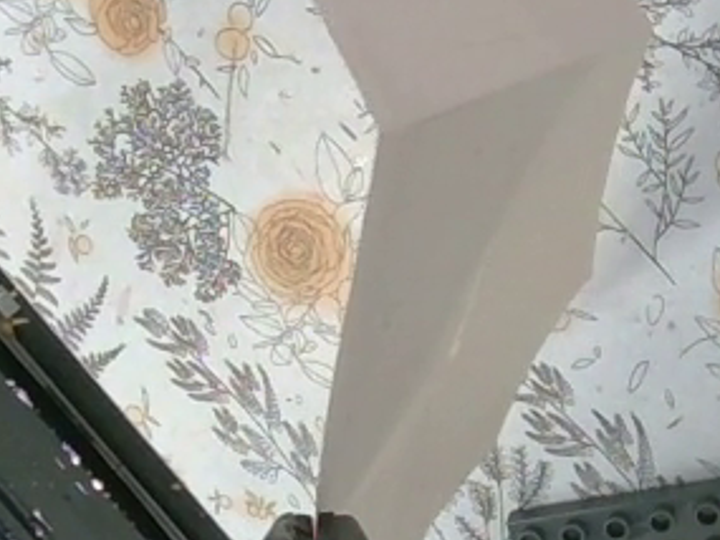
depth of point column 104, row 286 (millimeters):
440
spatial distance point column 104, row 286 to point column 168, row 150 (millimeters):
64
less depth (point column 61, row 417 vs point column 534, row 513):
point column 534, row 513
point column 6, row 124 depth (millimeters):
435
point column 6, row 124 ↔ point column 534, row 513 distance (millimeters):
255
3D dist point column 61, row 417 to point column 72, row 13 (millimeters):
169
